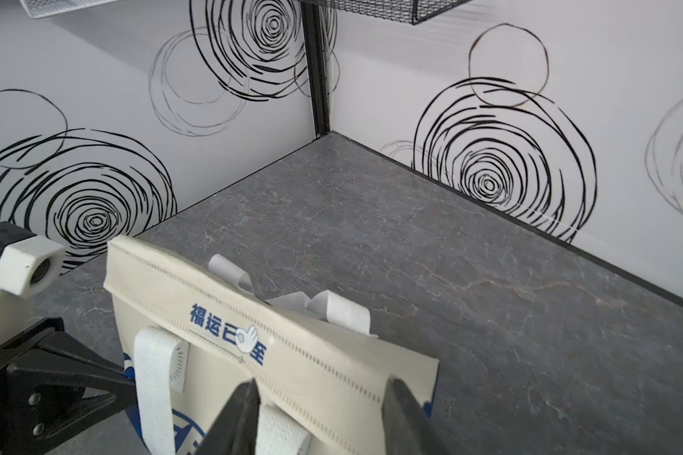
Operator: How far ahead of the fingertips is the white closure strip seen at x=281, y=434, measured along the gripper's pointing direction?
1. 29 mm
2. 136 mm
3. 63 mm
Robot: 1
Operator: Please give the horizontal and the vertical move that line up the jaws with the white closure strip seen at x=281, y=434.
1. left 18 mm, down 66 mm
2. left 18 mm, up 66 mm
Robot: 1
